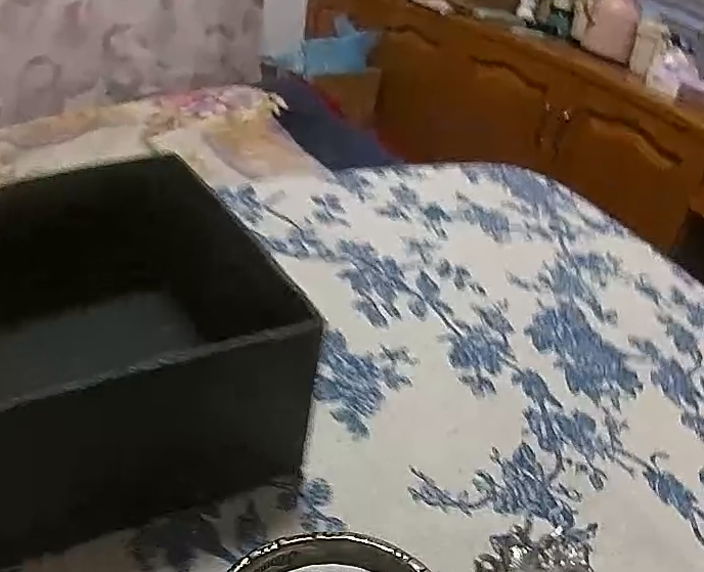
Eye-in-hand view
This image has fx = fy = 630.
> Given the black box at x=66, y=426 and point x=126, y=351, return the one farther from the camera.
Point x=126, y=351.
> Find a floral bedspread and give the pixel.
x=582, y=405
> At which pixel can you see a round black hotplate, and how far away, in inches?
No round black hotplate in view, so I can't say.
